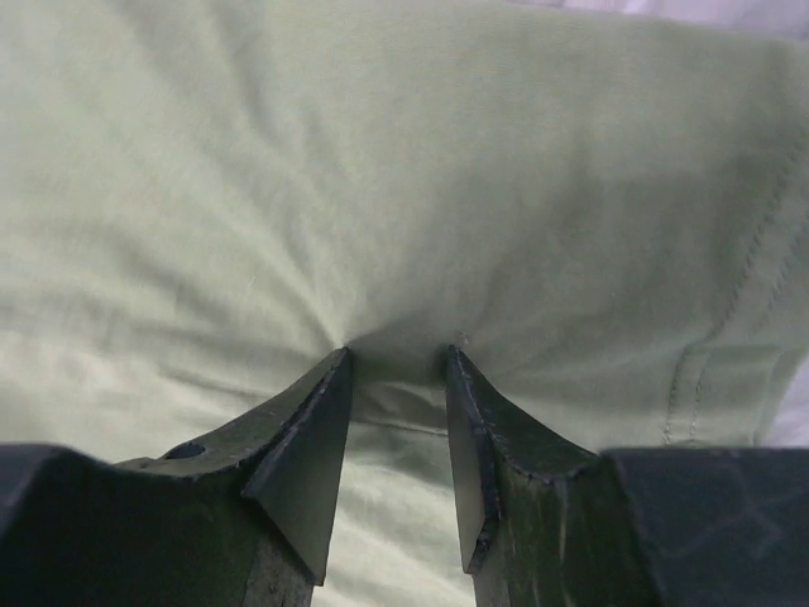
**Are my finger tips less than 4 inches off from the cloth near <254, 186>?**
Yes.

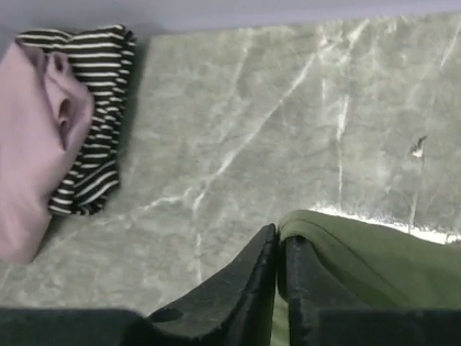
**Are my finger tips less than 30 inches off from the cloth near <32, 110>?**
Yes.

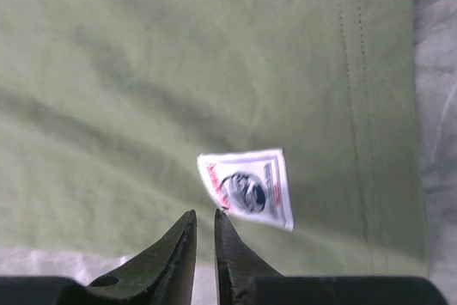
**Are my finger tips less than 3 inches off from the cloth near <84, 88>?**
No.

